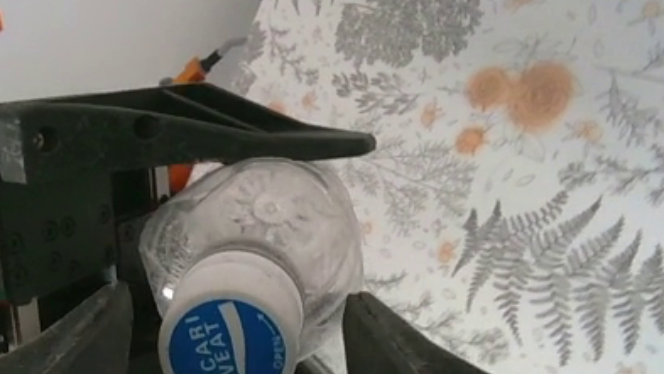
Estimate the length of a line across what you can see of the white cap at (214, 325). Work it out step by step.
Physical size ≈ 2.8 cm
Opposite edges: (169, 308), (298, 357)
Apparent size = sqrt((298 - 169)^2 + (357 - 308)^2) = 138 px
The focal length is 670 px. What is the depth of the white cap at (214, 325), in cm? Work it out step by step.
Distance = focal length * physical size / apparent size = 670 * 2.8 / 138 = 13.6 cm
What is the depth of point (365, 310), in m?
0.127
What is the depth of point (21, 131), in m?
0.184
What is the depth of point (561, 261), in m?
0.403
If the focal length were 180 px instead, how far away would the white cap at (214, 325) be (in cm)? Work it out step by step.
Distance = focal length * physical size / apparent size = 180 * 2.8 / 138 = 3.7 cm
